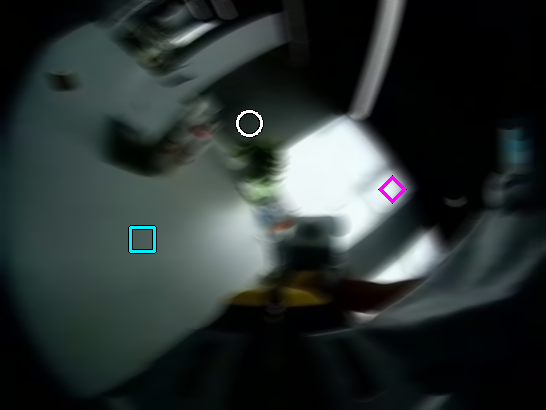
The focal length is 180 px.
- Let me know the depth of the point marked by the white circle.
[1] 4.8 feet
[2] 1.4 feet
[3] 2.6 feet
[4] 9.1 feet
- 4
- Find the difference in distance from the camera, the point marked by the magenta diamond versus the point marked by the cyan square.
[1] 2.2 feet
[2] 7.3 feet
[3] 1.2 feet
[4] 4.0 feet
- 2
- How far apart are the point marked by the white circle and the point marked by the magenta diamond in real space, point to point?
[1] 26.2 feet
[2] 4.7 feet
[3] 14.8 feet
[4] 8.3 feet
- 4
